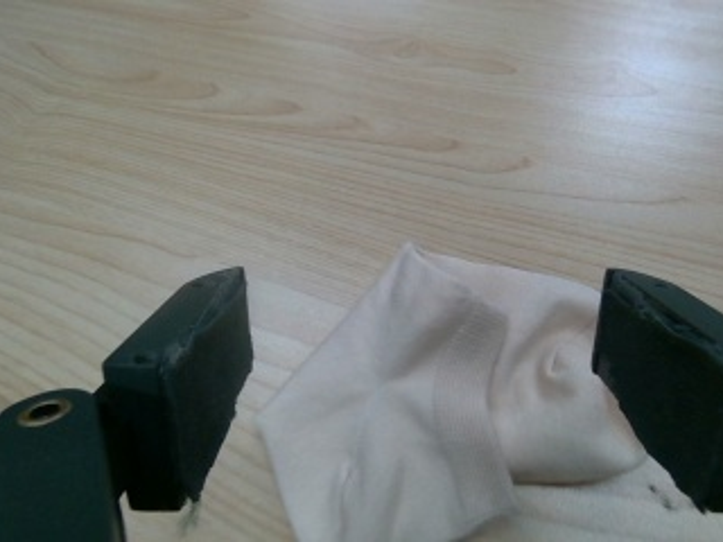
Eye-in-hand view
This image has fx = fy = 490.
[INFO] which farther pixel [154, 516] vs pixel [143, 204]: pixel [143, 204]
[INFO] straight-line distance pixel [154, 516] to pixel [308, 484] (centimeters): 5.2
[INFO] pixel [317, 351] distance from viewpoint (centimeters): 17.8
